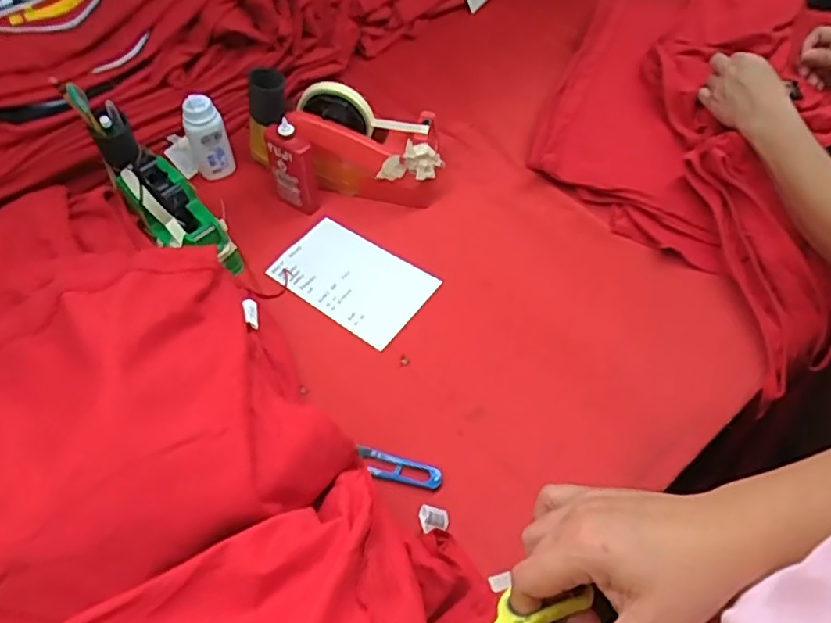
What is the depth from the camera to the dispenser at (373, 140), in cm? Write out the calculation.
Edges: (289, 120), (443, 161)
Actual size across the view ≈ 18.4 cm
Size in the image = sqrt((443 - 289)^2 + (161 - 120)^2) = 159 px
Focal length ≈ 610 px
Distance from the camera = focal length * actual size / size in the image = 610 * 18.4 / 159 = 70.6 cm
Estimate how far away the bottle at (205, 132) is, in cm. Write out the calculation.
Edges: (192, 93), (222, 179)
Actual size across the view ≈ 10.6 cm
Size in the image = sqrt((222 - 192)^2 + (179 - 93)^2) = 91 px
Distance from the camera = focal length * actual size / size in the image = 610 * 10.6 / 91 = 71.1 cm
